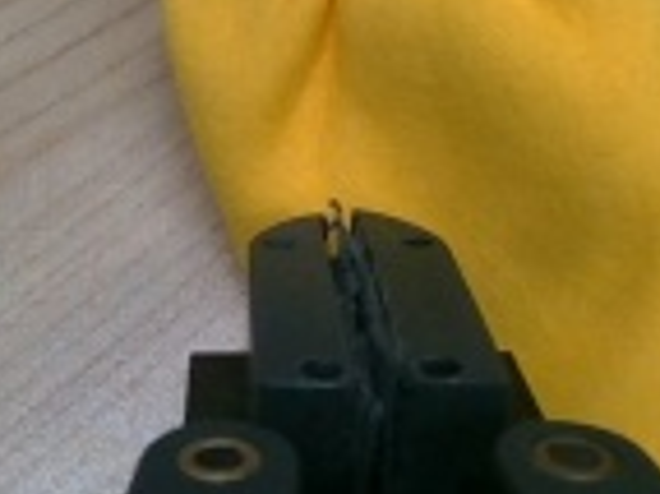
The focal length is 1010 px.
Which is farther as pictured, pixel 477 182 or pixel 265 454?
pixel 477 182

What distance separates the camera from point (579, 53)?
0.092m

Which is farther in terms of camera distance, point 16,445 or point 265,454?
point 16,445

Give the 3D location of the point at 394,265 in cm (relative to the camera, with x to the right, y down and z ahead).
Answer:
(0.5, 0.2, 8.8)

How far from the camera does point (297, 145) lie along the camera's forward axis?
0.101 m

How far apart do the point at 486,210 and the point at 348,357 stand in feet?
0.089

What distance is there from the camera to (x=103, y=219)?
11.9cm

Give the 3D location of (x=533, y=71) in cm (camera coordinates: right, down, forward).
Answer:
(1.8, -1.6, 9.2)

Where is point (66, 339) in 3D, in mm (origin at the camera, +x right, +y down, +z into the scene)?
(-31, 11, 113)

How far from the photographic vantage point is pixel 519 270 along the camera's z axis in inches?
3.85

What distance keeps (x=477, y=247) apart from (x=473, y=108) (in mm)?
13

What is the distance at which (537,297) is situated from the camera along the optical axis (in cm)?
9.7

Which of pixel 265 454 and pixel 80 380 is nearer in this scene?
pixel 265 454

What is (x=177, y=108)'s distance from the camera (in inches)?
4.94

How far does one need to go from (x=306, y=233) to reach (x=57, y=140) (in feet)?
0.143

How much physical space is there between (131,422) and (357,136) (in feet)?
0.134

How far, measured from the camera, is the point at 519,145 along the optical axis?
0.094 metres

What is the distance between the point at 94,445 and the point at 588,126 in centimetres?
6.2

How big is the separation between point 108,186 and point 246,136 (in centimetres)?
2.8

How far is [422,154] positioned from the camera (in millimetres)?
99

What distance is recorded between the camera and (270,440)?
71 mm
